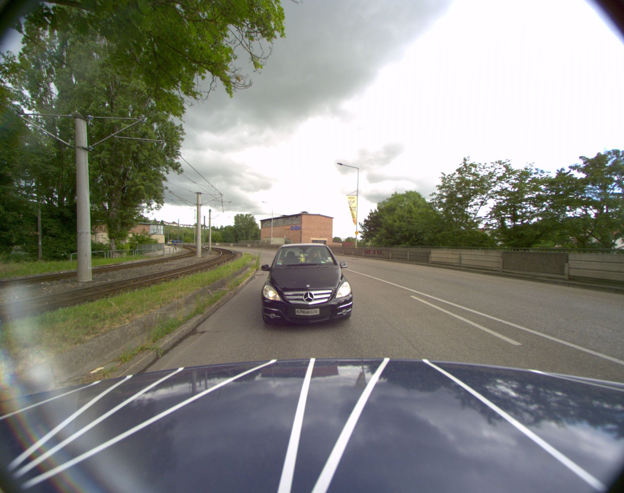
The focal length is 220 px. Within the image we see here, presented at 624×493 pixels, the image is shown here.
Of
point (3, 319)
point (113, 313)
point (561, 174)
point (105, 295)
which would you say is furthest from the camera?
point (561, 174)

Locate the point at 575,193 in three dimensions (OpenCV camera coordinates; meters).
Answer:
(14.60, -3.08, 12.19)

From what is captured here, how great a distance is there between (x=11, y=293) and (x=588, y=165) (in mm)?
26730

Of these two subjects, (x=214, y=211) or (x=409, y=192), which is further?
(x=409, y=192)

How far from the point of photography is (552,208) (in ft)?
43.9

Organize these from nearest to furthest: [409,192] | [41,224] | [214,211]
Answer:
[41,224], [214,211], [409,192]

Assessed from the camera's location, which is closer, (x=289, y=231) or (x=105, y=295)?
(x=105, y=295)

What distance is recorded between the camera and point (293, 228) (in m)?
58.1

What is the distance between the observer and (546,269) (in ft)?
25.5

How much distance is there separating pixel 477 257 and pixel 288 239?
50630 millimetres

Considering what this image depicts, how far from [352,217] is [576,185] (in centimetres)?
1721

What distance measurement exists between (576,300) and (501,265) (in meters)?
3.72

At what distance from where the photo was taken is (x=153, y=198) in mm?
24852

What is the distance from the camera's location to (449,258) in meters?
12.1

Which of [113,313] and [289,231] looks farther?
[289,231]

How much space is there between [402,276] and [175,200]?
21.5 m

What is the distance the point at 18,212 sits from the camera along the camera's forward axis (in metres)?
17.6

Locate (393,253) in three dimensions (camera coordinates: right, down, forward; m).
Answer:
(6.34, 0.38, 17.40)

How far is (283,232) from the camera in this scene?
61825 mm

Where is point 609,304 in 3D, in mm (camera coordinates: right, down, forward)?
(7364, 1372, 5449)

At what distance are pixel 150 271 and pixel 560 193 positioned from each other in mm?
25865

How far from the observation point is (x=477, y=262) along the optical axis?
10.5 meters

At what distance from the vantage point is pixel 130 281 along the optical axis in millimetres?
10245
